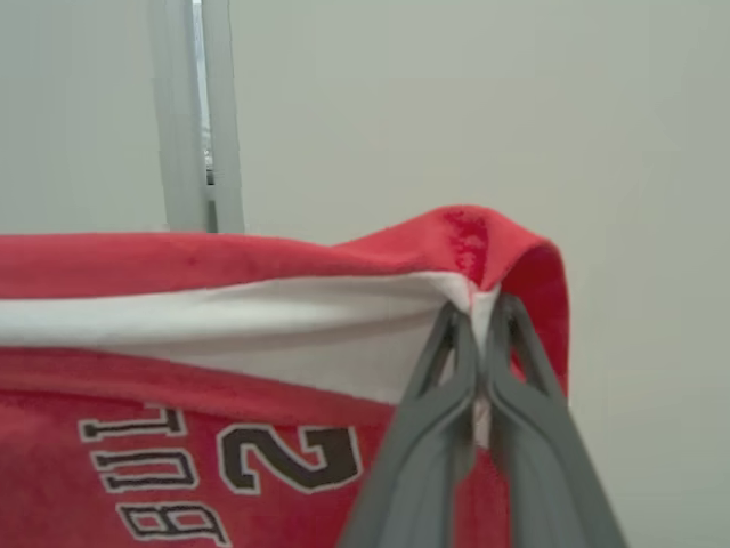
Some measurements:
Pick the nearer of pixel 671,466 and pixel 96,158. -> pixel 671,466
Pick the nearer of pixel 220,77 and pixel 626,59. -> pixel 626,59
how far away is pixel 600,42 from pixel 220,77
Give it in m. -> 0.362 m
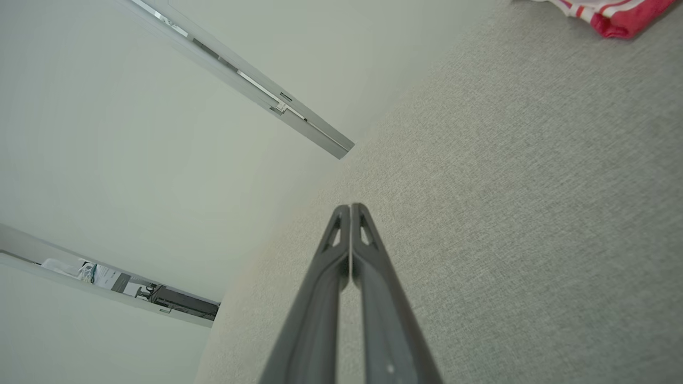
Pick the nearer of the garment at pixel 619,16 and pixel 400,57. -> the garment at pixel 619,16
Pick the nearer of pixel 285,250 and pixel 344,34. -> pixel 285,250
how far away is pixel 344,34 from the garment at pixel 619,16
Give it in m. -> 0.582 m
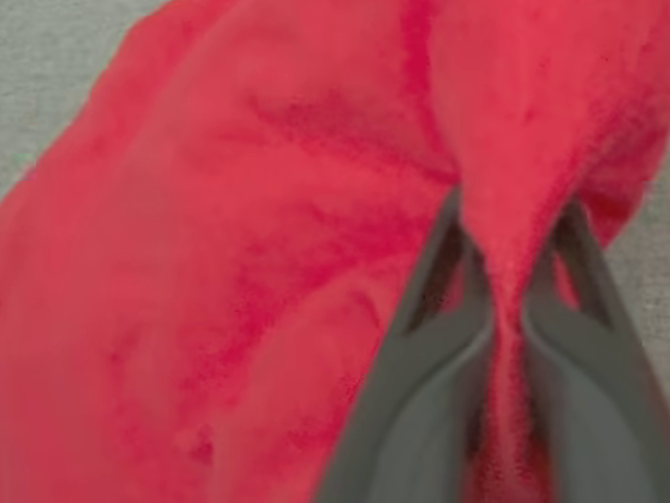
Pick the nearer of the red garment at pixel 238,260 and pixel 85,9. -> the red garment at pixel 238,260
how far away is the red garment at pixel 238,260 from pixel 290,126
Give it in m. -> 0.021 m
